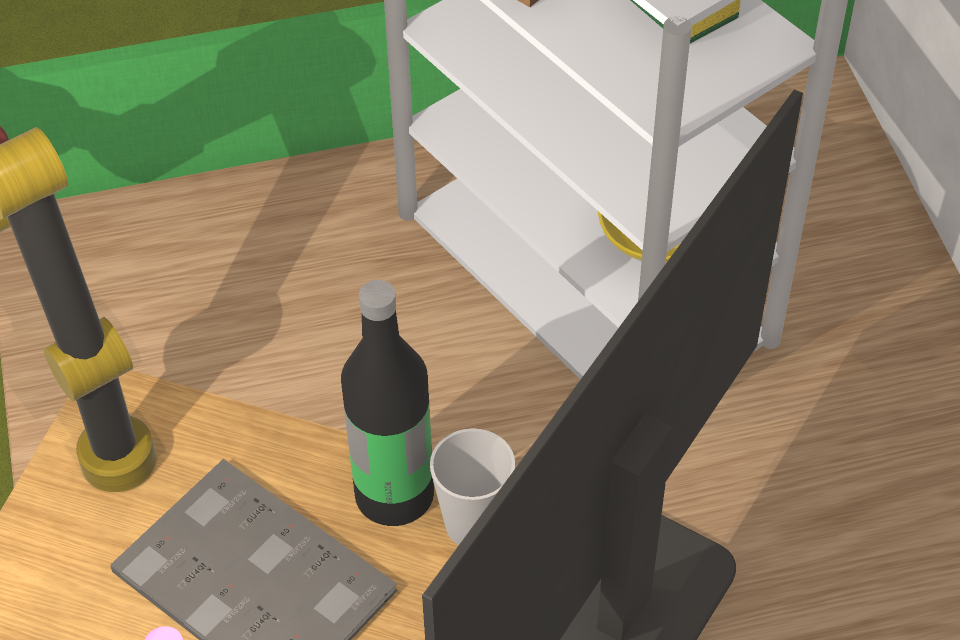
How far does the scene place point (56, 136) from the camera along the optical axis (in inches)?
74.65

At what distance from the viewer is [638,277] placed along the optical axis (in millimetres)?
1709

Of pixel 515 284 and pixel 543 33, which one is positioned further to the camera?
pixel 515 284

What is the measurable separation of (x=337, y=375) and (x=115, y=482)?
0.809 feet

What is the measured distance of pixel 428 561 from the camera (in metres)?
1.682

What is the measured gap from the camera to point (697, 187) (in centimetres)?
160.2

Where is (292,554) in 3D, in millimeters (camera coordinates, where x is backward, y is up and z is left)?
(-1673, -217, 173)

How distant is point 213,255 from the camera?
6.283 feet

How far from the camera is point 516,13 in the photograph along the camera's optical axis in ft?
5.089

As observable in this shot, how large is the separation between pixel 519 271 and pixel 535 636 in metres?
0.533

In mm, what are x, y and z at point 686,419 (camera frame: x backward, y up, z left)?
(-1587, -87, -181)

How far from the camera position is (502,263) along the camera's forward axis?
6.209 ft

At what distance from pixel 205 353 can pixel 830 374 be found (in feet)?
2.064

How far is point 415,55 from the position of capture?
1.930 meters

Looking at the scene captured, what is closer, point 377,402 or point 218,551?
point 377,402

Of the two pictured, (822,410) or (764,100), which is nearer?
(822,410)

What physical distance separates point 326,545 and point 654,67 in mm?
536
